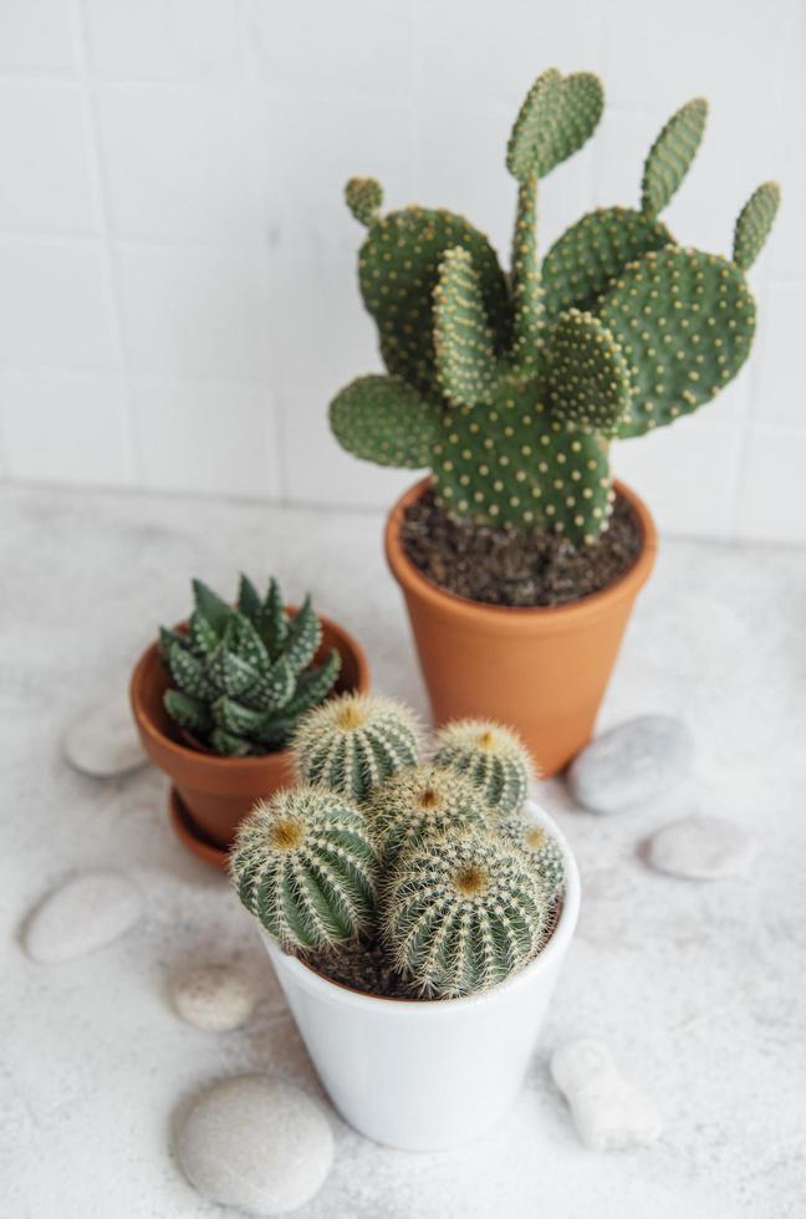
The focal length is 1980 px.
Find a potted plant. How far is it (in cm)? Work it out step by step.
Pixel: (535, 412)
Edges: (485, 710), (595, 78)
Apparent size = sqrt((595 - 485)^2 + (710 - 78)^2) = 642 px
Physical size ≈ 25.6 cm
Depth = focal length * physical size / apparent size = 1980 * 25.6 / 642 = 79.0 cm
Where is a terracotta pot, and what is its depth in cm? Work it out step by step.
Pixel: (520, 648)
Edges: (411, 621), (612, 668)
Apparent size = sqrt((612 - 411)^2 + (668 - 621)^2) = 206 px
Physical size ≈ 8.6 cm
Depth = focal length * physical size / apparent size = 1980 * 8.6 / 206 = 82.7 cm
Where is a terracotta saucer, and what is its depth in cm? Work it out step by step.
Pixel: (194, 835)
Edges: (168, 795), (224, 871)
Apparent size = sqrt((224 - 168)^2 + (871 - 795)^2) = 94 px
Physical size ≈ 4.0 cm
Depth = focal length * physical size / apparent size = 1980 * 4.0 / 94 = 84.3 cm
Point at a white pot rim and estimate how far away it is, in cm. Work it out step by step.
Pixel: (463, 1001)
Edges: (328, 1001), (577, 904)
Apparent size = sqrt((577 - 328)^2 + (1001 - 904)^2) = 267 px
Physical size ≈ 9.1 cm
Depth = focal length * physical size / apparent size = 1980 * 9.1 / 267 = 67.5 cm
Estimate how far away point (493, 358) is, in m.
0.788
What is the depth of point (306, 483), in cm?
100.4
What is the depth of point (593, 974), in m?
0.782
